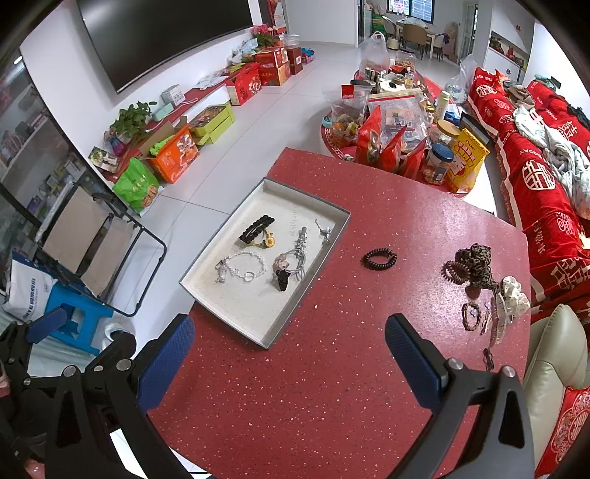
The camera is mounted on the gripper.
So how far away from us is the spot at pixel x=296, y=212 in this picture? A rough figure will do. Don't use digits.
Answer: Four hundred sixty-eight millimetres
So how far away from us is the black scalloped hair clip at x=257, y=227 in this picture? A rough figure will do. Don't use digits.
Answer: Four hundred forty-four millimetres
So how far away from us is the spot at pixel x=338, y=407 in this picture? A rough figure will do. Don't use digits.
Answer: Two hundred ninety-seven millimetres
So how far away from us is the spot at pixel x=150, y=256 in this picture? A rough figure will do. Don't use digits.
Answer: One thousand one hundred forty-two millimetres
So how far away from us is the spot at pixel x=299, y=78 in this picture? A rough figure will do. Don't use digits.
Answer: Two thousand forty millimetres
